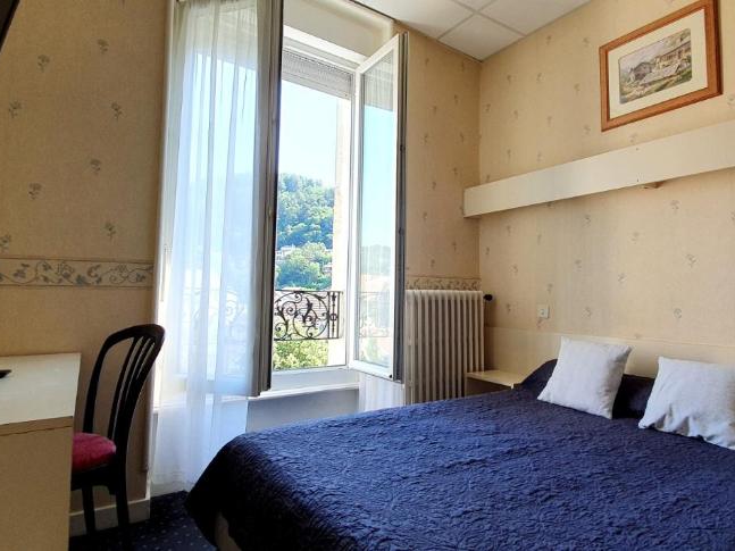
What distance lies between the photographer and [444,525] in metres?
1.10

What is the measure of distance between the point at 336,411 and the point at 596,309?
5.85ft

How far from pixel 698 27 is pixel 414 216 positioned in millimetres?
1885

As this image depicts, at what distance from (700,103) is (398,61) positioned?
161 cm

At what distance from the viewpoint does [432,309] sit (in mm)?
3017

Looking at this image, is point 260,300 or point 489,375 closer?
point 260,300

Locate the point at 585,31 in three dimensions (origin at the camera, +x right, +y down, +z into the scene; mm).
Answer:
(1373, -1528, 2760)

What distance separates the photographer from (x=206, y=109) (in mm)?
2332

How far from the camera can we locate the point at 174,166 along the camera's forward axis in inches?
93.8

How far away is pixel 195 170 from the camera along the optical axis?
91.2 inches

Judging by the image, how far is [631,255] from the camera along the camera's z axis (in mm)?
2473

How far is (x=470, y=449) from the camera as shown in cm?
165

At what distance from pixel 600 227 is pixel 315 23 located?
223cm

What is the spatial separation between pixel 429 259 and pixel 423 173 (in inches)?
24.3

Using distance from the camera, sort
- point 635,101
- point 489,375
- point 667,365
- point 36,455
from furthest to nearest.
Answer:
point 489,375
point 635,101
point 667,365
point 36,455

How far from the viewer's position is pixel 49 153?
2.17 meters

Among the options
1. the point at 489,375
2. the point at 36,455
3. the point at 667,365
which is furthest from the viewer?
the point at 489,375

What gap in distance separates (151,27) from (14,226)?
45.1 inches

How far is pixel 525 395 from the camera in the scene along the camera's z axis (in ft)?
8.03

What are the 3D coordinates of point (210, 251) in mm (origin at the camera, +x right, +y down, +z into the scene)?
(-738, -114, 2287)

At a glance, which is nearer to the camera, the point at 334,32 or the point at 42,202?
the point at 42,202

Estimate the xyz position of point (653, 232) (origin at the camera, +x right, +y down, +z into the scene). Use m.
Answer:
(1.57, -0.23, 2.37)

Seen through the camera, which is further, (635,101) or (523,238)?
(523,238)
